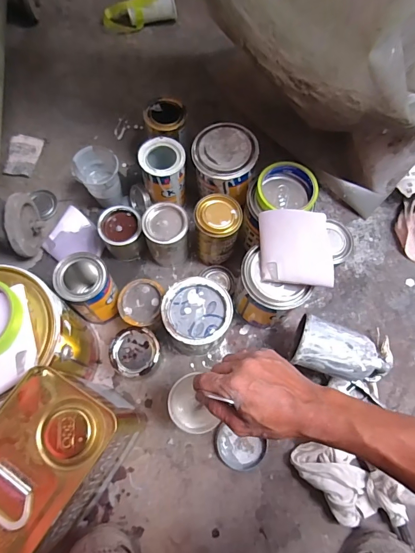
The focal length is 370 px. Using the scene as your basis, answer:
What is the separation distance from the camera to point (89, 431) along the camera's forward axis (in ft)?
1.110

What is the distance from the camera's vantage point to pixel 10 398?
0.349 meters

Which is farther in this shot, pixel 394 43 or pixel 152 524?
pixel 152 524

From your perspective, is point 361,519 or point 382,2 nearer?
point 382,2

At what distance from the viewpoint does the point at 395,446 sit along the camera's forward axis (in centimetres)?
31.2

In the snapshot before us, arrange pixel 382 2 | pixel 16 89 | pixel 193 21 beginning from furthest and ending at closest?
pixel 193 21
pixel 16 89
pixel 382 2

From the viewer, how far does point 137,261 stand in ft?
2.240

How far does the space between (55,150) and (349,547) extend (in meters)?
0.856

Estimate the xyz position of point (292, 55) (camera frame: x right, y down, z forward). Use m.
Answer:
(0.106, -0.274, 0.454)

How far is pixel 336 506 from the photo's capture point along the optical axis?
52.5cm

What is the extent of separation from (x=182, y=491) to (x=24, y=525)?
0.935 feet

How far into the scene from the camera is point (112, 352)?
21.55 inches

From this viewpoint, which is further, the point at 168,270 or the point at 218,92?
the point at 218,92

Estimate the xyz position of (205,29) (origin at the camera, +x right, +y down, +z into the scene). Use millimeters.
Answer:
(-4, -593, 880)

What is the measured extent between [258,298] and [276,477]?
279mm

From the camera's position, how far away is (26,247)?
61.3 cm

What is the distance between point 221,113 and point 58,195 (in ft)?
1.265

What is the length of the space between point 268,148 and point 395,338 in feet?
1.476

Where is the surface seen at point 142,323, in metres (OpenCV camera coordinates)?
(-0.099, 0.072, 0.562)

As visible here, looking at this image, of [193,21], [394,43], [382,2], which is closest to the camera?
[382,2]

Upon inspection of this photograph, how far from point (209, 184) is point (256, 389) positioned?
0.372 m

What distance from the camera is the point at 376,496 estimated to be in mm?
525

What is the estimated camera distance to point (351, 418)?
1.096 ft
